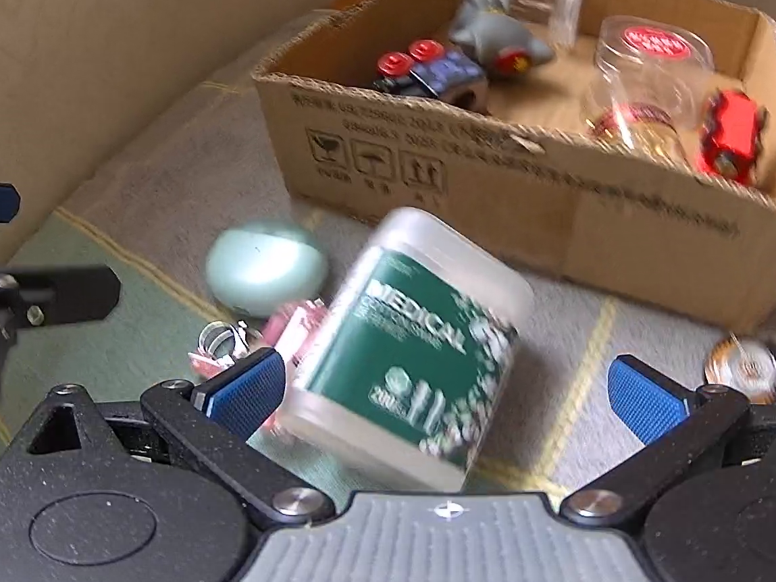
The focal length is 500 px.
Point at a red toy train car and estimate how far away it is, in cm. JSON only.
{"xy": [733, 135], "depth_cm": 20.3}
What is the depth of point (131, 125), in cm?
32.4
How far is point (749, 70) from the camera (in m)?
0.325
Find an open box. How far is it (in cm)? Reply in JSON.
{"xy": [601, 216], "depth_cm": 18.9}
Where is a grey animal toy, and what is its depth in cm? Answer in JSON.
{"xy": [493, 34], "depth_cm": 27.8}
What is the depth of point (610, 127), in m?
0.231
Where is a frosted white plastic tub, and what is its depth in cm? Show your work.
Location: (408, 351)
Opposite edges: (330, 308), (499, 398)
Apparent size = sqrt((499 - 330)^2 + (398 - 308)^2) = 191 px
Physical size ≈ 6.3 cm
Depth = focal length * physical size / apparent size = 500 * 6.3 / 191 = 16.5 cm
